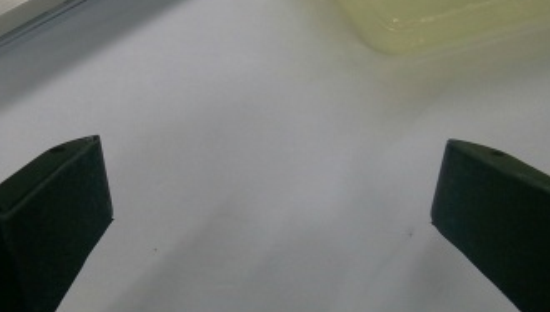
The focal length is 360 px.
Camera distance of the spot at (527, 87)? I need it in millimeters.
171

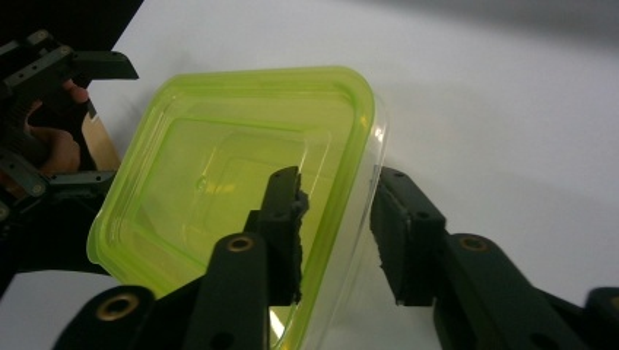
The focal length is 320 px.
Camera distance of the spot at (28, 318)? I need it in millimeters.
322

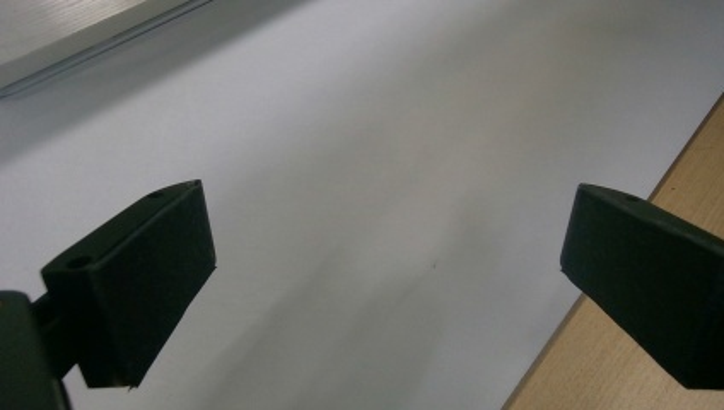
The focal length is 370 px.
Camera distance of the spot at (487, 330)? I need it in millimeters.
126

